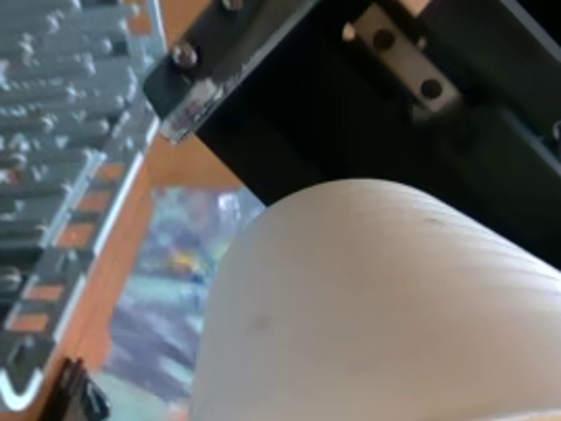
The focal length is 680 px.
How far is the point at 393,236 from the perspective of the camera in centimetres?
10.6

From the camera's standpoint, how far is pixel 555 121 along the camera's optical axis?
0.187 m

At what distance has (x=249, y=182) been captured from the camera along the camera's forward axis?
20.8 centimetres

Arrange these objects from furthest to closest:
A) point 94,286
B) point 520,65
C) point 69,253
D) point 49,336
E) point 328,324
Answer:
point 94,286 → point 69,253 → point 49,336 → point 520,65 → point 328,324

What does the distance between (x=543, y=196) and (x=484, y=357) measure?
129 millimetres

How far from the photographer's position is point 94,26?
0.689 metres

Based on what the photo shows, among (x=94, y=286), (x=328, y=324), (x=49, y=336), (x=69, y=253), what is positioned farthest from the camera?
(x=94, y=286)

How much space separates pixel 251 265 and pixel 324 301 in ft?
0.097

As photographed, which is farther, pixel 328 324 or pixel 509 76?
pixel 509 76

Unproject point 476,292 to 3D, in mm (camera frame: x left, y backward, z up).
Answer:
(-23, -86, -10)

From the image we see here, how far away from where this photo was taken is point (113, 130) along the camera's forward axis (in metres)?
0.634

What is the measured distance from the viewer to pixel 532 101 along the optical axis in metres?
0.187

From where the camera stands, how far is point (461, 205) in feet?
0.646

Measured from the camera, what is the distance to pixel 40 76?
0.579 m

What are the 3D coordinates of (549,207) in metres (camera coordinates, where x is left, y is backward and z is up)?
(-0.070, -0.191, 0.001)

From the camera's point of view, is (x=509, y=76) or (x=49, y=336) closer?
(x=509, y=76)

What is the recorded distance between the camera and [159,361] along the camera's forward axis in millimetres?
1172

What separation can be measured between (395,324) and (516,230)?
0.123m

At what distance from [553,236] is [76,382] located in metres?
0.553

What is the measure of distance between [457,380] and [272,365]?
0.080 ft

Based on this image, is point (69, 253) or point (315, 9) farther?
point (69, 253)

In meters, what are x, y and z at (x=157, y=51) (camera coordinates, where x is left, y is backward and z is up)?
(0.132, -0.712, 0.168)
